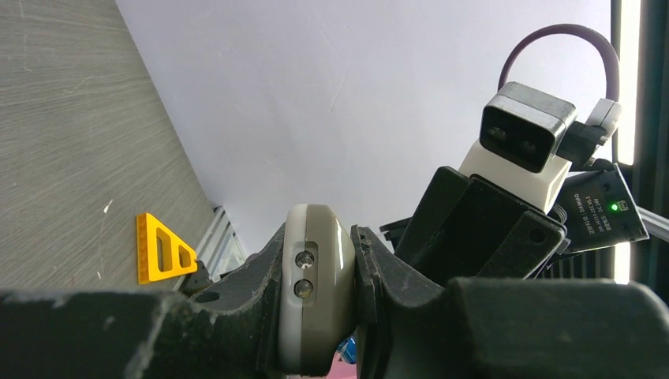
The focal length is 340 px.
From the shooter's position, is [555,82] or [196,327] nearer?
[196,327]

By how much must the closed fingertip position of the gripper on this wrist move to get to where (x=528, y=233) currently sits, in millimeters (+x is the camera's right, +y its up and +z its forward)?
(109, -5, 36)

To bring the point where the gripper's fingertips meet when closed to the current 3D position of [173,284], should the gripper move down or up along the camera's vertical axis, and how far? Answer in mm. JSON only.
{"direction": "down", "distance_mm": 124}

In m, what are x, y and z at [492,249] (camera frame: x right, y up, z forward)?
(0.096, -0.036, 0.206)

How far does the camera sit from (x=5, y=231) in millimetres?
290

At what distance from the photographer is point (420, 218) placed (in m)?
0.213

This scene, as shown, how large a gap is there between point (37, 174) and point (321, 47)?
0.516 meters

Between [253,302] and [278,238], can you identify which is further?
[278,238]

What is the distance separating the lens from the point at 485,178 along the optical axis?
215 mm

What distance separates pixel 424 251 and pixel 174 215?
49.2 centimetres

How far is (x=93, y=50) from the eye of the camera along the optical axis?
488 millimetres

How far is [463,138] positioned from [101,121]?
689 mm

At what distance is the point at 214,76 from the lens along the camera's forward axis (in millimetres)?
681

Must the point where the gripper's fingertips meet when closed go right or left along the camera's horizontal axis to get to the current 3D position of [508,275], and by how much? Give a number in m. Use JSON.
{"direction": "right", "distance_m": 0.099}

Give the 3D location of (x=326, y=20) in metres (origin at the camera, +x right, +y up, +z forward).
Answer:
(-0.017, 0.332, 0.667)

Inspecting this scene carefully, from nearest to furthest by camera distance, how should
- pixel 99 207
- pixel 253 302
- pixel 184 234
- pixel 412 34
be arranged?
1. pixel 253 302
2. pixel 99 207
3. pixel 184 234
4. pixel 412 34

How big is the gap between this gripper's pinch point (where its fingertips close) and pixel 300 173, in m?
0.630

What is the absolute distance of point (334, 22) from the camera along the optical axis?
0.669m

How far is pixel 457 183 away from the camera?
0.685 feet

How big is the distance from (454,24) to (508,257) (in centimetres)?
64.4

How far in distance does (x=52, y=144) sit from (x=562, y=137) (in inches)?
18.42

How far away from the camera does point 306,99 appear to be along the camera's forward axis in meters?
0.715

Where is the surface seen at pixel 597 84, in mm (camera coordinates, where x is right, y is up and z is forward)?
(591, 238, 757)

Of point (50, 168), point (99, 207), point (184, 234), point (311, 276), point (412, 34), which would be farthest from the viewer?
point (412, 34)

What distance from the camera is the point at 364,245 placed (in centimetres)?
11.5

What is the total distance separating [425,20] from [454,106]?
7.42 inches

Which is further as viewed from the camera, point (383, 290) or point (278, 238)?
point (278, 238)
